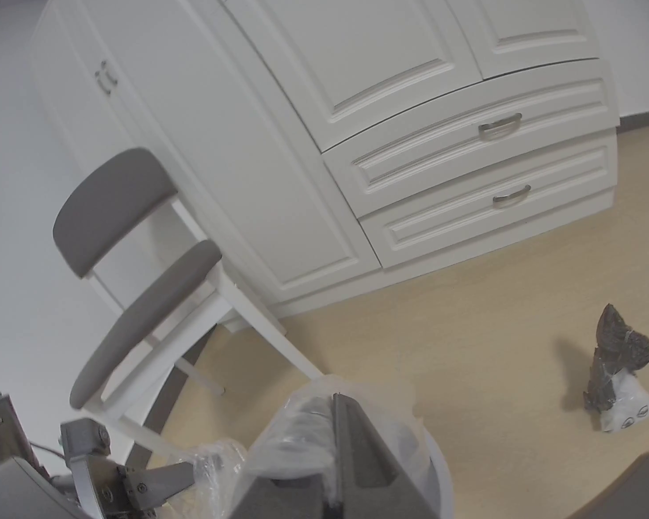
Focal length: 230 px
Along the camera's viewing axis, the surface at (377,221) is 591 mm out.
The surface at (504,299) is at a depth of 455 mm.
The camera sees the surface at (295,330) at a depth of 805 mm.
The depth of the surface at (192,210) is 657 mm.
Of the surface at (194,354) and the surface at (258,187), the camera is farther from the surface at (194,354).
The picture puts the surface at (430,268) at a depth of 658 mm.
